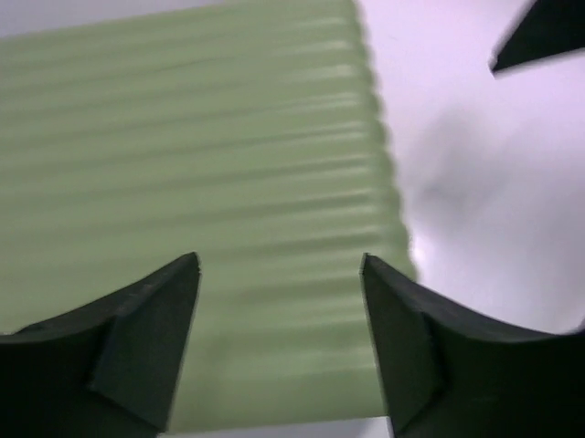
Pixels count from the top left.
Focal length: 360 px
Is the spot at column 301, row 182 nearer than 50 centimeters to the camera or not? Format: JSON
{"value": true}
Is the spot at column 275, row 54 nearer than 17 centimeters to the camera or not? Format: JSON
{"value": false}
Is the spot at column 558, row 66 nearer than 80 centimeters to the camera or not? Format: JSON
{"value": true}
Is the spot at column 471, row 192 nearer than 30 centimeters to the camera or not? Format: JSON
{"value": false}
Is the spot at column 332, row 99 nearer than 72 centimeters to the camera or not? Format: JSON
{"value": true}
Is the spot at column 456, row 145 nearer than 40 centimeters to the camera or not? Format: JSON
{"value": false}
